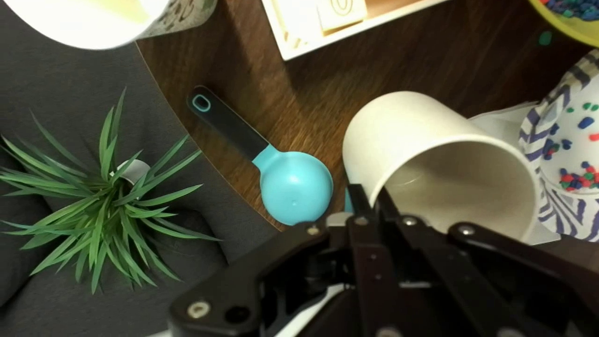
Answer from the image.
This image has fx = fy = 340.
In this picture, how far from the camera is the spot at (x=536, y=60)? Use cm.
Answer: 25.9 cm, roughly.
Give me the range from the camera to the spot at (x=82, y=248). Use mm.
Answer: Roughly 821 mm from the viewpoint.
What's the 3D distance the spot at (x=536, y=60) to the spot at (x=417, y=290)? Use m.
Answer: Just about 0.248 m.
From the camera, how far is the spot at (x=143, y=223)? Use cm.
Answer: That's 84.4 cm.
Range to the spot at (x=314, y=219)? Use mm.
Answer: Depth: 280 mm.
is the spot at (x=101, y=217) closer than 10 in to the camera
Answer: no
